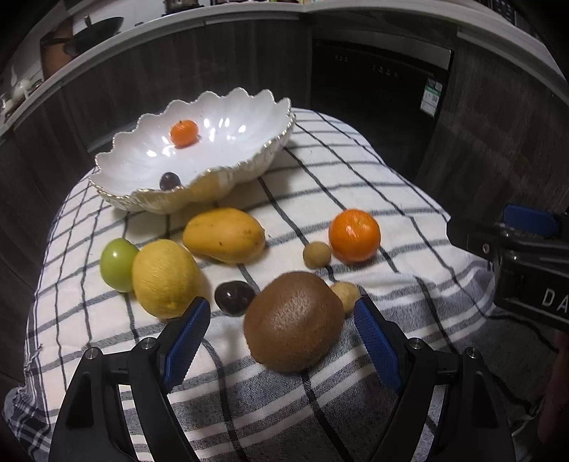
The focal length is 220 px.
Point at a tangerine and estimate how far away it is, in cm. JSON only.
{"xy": [354, 235], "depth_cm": 16.6}
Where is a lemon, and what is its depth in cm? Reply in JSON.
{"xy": [166, 276], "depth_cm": 12.7}
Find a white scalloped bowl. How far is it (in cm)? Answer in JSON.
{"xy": [244, 129], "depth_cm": 31.7}
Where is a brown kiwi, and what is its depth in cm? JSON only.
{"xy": [293, 321], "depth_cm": 10.8}
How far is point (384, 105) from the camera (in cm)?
46.4
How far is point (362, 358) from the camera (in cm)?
13.5
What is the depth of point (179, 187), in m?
0.166
